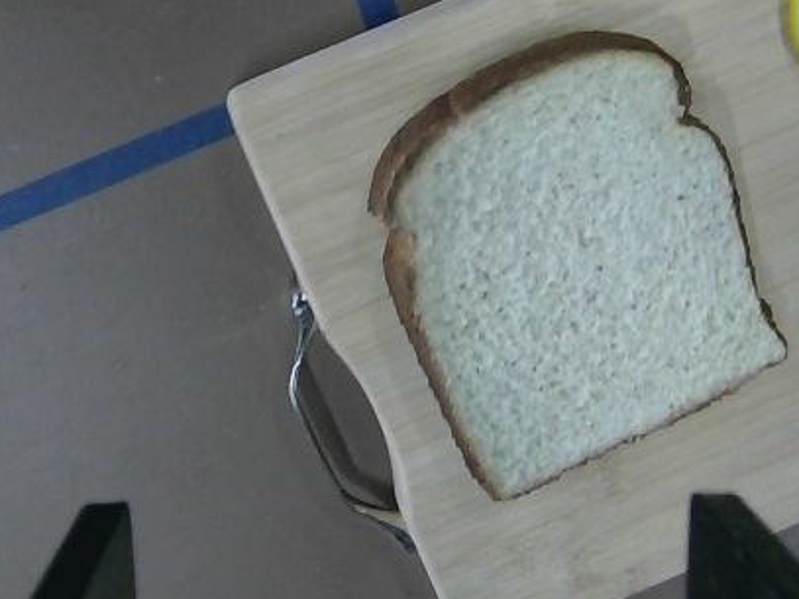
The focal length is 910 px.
Input: Could you tell me whether the bread at <570, 273> would fit into a gap 2.1 inches wide?
Output: no
Input: At what distance from the camera does the bread at <570, 273> appear in inches? Number only.
Output: 10.5
